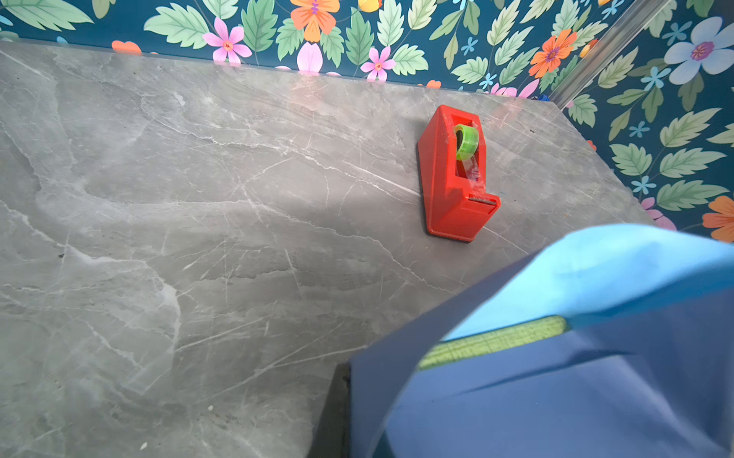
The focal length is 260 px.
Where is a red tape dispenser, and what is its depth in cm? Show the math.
Position in the image: (453, 186)
Opposite edges: (450, 107), (466, 242)
Size in pixels = √((466 − 450)² + (242 − 107)²) = 136 px
Physical size ≈ 16.3 cm
Depth = focal length × physical size / size in pixels = 260 × 16.3 / 136 = 31.2 cm
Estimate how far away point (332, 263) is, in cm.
26.1
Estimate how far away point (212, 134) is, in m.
0.30
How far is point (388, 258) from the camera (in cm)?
28.0
